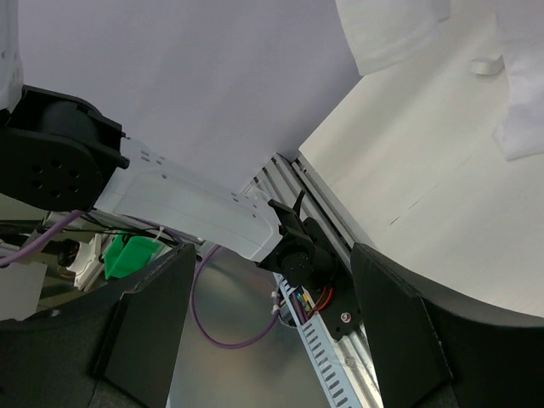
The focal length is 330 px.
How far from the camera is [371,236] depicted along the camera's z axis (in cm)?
48.0

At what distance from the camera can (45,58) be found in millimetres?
494

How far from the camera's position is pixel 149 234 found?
2.348 feet

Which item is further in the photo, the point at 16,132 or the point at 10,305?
the point at 10,305

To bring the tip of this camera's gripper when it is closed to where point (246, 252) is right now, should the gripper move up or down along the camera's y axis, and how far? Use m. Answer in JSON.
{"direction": "down", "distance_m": 0.032}

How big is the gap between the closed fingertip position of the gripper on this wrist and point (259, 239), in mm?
235

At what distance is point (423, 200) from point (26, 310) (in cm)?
236.0

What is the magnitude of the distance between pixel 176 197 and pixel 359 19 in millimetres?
217

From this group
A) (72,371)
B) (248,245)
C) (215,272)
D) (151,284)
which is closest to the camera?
(72,371)

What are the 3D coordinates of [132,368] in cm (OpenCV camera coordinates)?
(-3.8, 4.2, 8.7)

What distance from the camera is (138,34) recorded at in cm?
51.0

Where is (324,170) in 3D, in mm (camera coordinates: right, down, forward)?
(88, -67, 604)

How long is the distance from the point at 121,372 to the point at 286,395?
45.4 centimetres

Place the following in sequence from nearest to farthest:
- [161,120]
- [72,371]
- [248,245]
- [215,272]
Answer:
[72,371], [248,245], [161,120], [215,272]

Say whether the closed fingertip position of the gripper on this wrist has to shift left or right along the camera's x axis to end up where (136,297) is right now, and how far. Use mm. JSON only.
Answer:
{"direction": "left", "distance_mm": 36}

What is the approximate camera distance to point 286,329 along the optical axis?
1.701 ft

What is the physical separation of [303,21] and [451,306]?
1.973 feet

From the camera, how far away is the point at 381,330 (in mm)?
112

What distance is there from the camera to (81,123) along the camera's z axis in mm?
267

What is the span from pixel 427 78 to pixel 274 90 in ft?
0.876

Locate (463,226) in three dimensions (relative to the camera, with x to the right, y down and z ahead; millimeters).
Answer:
(227, 23, 398)

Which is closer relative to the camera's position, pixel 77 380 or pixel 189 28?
pixel 77 380

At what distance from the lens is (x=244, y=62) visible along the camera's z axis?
0.584 meters

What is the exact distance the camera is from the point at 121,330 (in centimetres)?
8.1

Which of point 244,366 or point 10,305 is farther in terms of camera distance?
point 10,305

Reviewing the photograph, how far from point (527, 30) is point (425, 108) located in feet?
0.496

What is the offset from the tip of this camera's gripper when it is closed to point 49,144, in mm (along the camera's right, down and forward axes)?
(-158, -64, 83)
